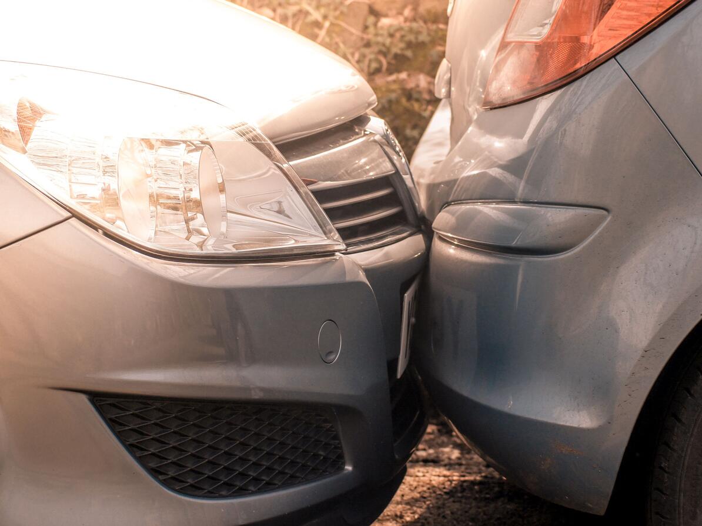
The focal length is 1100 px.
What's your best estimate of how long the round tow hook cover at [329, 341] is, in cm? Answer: 5.3 cm
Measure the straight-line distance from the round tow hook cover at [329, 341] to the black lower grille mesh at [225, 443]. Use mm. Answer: 174 mm
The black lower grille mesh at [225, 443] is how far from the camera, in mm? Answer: 1310 mm
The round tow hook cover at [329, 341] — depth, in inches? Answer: 52.5 in
